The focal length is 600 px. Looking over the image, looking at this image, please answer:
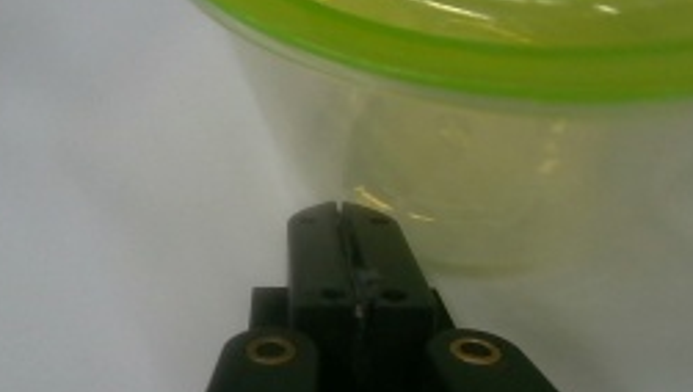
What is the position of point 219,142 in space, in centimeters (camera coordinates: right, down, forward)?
(-3.1, -1.3, 14.4)

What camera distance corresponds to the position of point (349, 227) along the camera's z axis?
9.6cm

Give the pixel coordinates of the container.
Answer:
(523, 75)

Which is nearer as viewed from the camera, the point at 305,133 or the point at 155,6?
the point at 305,133

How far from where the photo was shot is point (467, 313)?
0.339ft

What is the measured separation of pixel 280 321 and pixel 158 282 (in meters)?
0.051

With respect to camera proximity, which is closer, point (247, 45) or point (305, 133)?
point (305, 133)

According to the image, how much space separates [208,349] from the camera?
11.5 cm

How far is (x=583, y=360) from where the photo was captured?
113 millimetres

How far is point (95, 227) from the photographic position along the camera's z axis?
0.131m

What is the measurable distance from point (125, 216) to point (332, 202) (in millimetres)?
52

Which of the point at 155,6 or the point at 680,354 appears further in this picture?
the point at 155,6

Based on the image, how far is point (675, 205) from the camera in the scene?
0.430ft

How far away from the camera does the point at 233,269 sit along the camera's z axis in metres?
0.125

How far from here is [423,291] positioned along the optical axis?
0.260 feet

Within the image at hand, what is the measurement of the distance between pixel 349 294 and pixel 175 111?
0.297ft

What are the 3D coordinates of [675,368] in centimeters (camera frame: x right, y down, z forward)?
(5.8, 3.1, 11.2)
